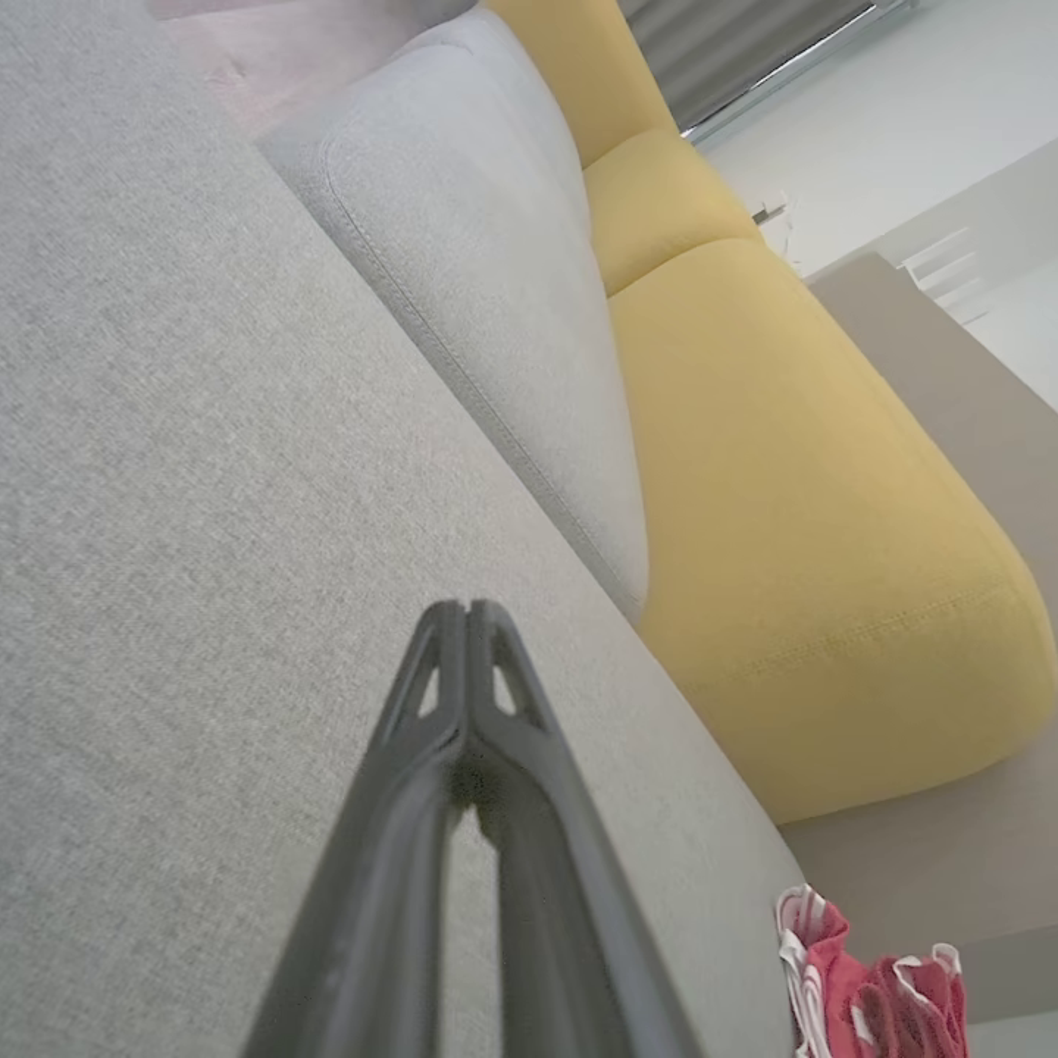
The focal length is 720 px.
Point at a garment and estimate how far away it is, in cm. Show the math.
Location: (866, 999)
Edge pixels: (786, 972), (961, 972)
Span in pixels = 961 - 786 = 175 px
True span ≈ 10.1 cm
Distance = focal length * true span / span in pixels = 720 * 10.1 / 175 = 41.6 cm
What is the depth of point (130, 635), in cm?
16.7
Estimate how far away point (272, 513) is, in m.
0.22
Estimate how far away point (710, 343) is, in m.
1.18
